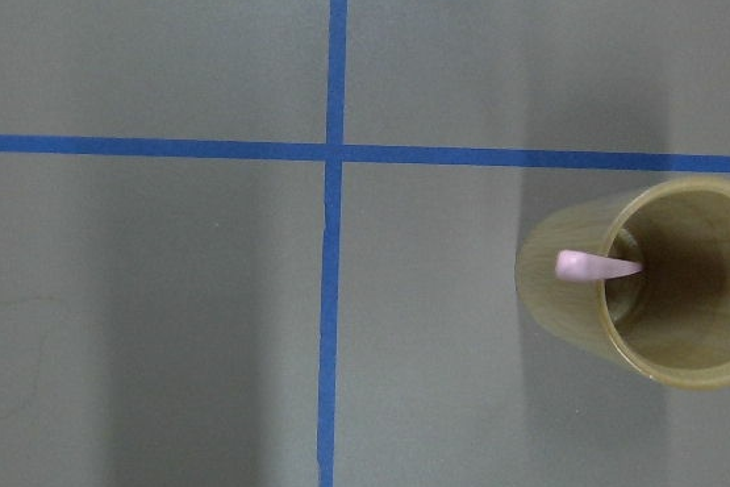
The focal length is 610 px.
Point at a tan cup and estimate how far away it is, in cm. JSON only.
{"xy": [705, 317], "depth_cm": 28.0}
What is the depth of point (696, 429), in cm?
36.3
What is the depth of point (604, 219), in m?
0.247
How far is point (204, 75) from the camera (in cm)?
35.1
